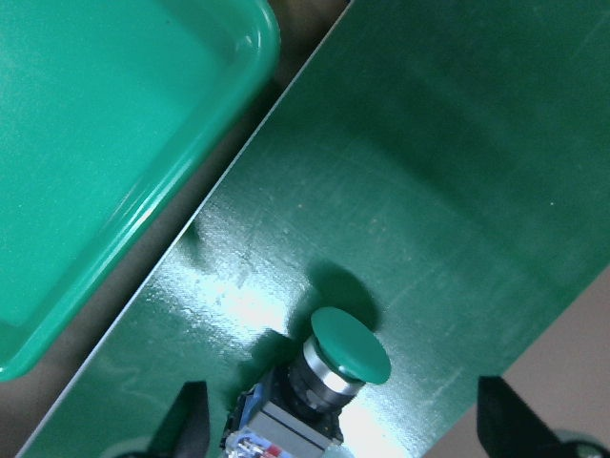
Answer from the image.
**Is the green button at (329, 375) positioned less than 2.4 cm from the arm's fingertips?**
yes

